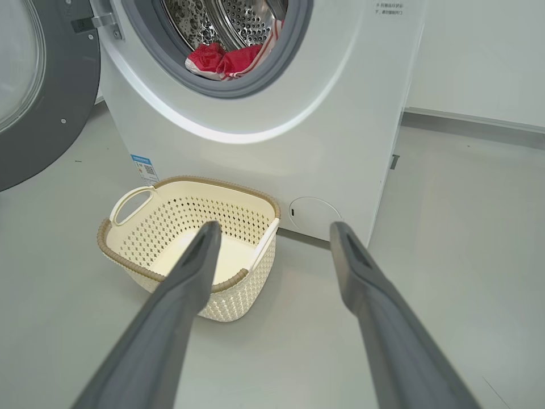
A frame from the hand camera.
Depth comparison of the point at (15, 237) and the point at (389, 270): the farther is the point at (15, 237).
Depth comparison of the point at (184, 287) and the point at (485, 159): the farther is the point at (485, 159).
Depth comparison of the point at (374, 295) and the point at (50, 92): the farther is the point at (50, 92).
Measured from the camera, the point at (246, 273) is 364 millimetres away.
